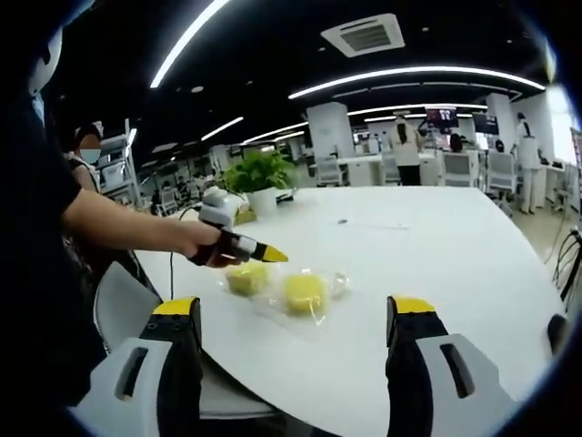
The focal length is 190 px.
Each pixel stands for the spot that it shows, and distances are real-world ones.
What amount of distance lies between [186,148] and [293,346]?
6.008m

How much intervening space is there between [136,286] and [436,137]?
145.90 inches

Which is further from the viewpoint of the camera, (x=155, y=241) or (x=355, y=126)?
(x=355, y=126)

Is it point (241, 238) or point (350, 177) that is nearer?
point (241, 238)

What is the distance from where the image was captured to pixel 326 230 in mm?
650

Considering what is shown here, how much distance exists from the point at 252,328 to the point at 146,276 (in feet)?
1.674

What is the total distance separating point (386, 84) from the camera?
3.771 m

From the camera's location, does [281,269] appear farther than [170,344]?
Yes

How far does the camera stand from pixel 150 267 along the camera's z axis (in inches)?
23.33

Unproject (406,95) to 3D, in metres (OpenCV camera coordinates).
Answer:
(3.466, -3.665, 4.253)

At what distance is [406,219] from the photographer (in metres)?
0.582

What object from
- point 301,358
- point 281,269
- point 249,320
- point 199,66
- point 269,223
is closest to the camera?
point 301,358

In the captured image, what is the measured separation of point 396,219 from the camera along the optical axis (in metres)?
0.600

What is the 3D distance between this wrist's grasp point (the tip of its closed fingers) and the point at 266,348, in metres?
0.205

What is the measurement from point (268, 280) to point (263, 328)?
0.146 metres

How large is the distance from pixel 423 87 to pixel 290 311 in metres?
6.256

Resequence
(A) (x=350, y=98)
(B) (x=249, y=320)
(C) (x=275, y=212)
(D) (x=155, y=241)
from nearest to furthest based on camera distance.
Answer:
(D) (x=155, y=241)
(B) (x=249, y=320)
(C) (x=275, y=212)
(A) (x=350, y=98)

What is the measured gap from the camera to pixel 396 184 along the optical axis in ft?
9.048

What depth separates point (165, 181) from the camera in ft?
15.720

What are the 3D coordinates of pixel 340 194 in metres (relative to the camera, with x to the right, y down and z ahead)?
(0.277, -0.121, 1.077)

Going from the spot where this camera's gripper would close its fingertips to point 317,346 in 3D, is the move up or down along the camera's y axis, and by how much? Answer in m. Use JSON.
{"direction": "down", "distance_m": 0.143}

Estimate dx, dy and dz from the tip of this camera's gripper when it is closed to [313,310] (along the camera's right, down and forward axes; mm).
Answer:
(27, 117, 189)

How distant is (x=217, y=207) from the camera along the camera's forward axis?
33.1cm

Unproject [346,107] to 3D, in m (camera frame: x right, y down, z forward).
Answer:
(1.695, -3.336, 5.143)

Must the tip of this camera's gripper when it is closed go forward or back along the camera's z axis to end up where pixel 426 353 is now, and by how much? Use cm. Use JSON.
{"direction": "back", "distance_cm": 8.2}

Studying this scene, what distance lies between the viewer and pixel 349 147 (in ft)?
17.248

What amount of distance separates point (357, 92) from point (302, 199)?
487.7 cm
